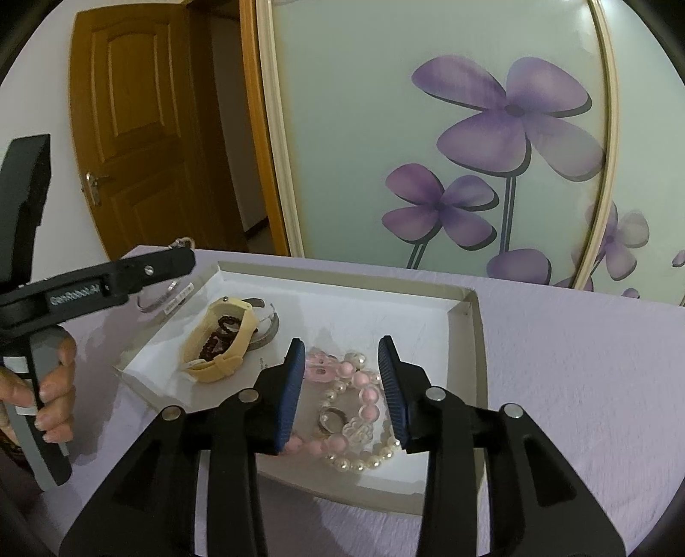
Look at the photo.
Can you tell if point column 138, row 408 is more than 28 centimetres away from the camera?
Nope.
Depth reading at point column 323, row 282? No need to be exact. Spell it out.
Twenty-five centimetres.
Camera distance of the frosted sliding door at column 428, row 129? No need to be exact. Spell it out.
Forty-four centimetres.
How far is point column 258, row 194 beyond the brown wooden door at column 141, row 142 as seen from the camera? No need to be exact. Spell it out.
One hundred nine centimetres.
Is point column 355, row 109 more remote from the camera than point column 379, row 217?
Nope.
Distance of point column 179, row 188 from the lens? No need to be exact. Spell it out.
One hundred nineteen centimetres.
What's the camera's distance to point column 498, row 399? No need to be exact. Spell it out.
Fifteen centimetres.
